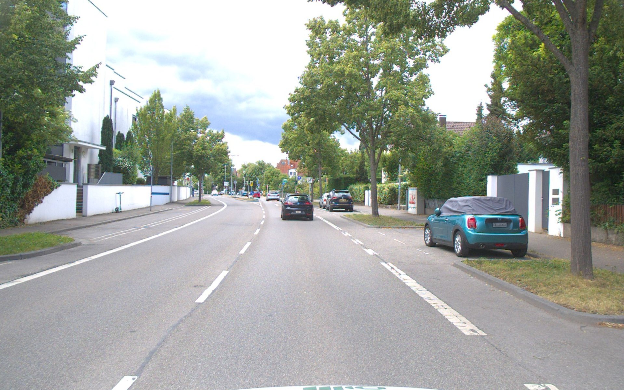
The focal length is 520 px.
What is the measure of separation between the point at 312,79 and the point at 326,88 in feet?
2.53

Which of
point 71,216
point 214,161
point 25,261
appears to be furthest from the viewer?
point 214,161

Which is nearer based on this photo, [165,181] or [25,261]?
[25,261]

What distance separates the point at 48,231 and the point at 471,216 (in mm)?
14974

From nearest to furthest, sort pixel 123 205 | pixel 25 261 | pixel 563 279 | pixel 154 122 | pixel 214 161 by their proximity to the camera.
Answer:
1. pixel 563 279
2. pixel 25 261
3. pixel 123 205
4. pixel 154 122
5. pixel 214 161

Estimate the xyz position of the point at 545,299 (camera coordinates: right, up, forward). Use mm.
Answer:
(3166, -1423, 7263)

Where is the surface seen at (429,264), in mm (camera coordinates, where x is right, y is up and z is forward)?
(2460, -1500, 11455)

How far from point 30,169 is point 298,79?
1252cm

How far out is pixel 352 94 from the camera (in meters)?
27.1

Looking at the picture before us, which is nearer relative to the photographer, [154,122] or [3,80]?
[3,80]

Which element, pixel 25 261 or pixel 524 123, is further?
pixel 524 123

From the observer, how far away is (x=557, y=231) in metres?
17.3

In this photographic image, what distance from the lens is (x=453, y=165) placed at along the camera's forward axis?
88.2 ft

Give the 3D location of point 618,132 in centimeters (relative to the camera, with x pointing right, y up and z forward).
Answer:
(789, 149, 1370)

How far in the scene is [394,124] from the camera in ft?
86.9

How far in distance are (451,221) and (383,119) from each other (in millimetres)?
14670

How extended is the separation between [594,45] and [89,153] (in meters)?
32.9

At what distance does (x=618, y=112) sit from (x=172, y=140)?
43.4 metres

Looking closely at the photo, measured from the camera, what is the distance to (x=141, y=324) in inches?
241

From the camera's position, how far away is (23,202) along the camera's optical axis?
2001 cm

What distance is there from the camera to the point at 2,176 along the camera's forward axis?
17.8 m

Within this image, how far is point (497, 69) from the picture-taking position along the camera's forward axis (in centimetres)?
1621

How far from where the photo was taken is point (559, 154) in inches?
588
